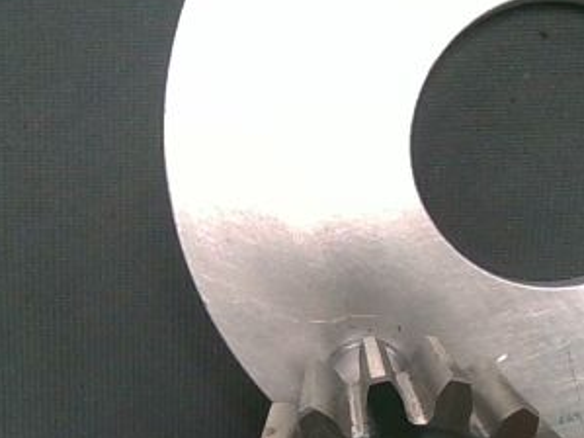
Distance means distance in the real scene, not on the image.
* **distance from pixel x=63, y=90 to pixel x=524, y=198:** 88 millimeters
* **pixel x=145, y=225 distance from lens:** 145 millimeters
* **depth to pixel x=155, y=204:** 145 millimeters
